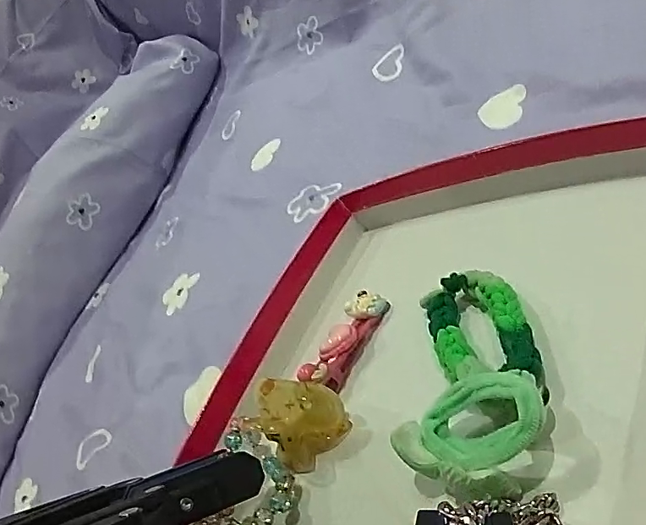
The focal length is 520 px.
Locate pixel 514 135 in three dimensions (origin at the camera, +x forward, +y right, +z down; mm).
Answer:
(294, 109, -81)

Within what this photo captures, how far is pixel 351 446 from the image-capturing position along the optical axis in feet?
0.654

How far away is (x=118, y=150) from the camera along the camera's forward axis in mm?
646

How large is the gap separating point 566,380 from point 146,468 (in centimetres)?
25.7

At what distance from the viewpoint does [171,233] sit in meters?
0.554

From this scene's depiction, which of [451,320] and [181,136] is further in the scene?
[181,136]

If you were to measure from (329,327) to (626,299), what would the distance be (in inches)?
6.01

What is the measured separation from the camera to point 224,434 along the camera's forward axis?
24.4 cm

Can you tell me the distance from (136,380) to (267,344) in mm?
179

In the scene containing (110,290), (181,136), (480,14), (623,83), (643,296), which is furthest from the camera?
(181,136)

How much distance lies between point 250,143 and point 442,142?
0.265 m

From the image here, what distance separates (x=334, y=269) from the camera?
1.003ft

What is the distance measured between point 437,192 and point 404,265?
46 mm

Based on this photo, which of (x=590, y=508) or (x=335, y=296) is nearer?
(x=590, y=508)

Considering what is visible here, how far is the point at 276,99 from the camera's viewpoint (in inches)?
21.82

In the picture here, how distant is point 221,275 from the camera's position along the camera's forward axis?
399 mm

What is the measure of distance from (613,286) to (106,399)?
0.396 m

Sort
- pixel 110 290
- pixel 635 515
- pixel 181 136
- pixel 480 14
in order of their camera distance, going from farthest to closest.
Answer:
pixel 181 136 → pixel 110 290 → pixel 480 14 → pixel 635 515

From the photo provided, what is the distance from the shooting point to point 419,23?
41.1cm

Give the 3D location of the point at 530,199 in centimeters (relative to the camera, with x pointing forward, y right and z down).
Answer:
(23.7, 9.7, -3.4)

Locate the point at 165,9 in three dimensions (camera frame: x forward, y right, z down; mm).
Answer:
(716, -261, -397)

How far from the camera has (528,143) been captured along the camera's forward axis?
23.0 centimetres
